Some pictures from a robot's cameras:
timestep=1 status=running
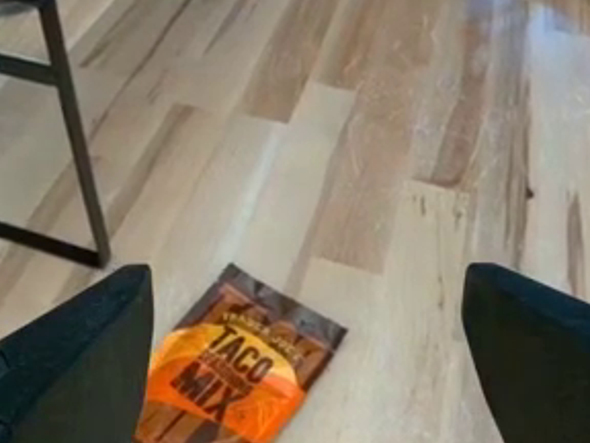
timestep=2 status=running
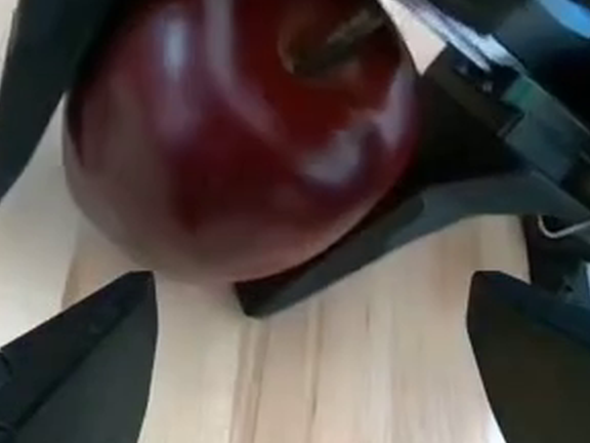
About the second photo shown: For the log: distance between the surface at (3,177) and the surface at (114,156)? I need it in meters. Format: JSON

{"estimate_m": 0.030}

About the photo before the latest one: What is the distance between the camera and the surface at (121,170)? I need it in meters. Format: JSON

{"estimate_m": 0.443}

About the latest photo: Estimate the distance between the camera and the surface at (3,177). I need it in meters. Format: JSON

{"estimate_m": 0.125}

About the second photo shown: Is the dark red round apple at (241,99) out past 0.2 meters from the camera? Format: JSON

{"estimate": false}

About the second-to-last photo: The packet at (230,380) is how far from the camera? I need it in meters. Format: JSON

{"estimate_m": 0.338}

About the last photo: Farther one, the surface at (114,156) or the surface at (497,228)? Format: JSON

{"estimate": "surface at (497,228)"}

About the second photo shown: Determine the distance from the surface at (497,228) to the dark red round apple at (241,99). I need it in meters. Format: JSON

{"estimate_m": 0.137}

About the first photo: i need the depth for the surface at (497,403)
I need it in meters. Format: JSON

{"estimate_m": 0.099}

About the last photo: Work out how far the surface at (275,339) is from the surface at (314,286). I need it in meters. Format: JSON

{"estimate_m": 0.018}

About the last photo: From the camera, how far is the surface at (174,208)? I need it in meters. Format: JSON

{"estimate_m": 0.111}

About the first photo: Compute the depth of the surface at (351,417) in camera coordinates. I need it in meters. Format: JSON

{"estimate_m": 0.346}

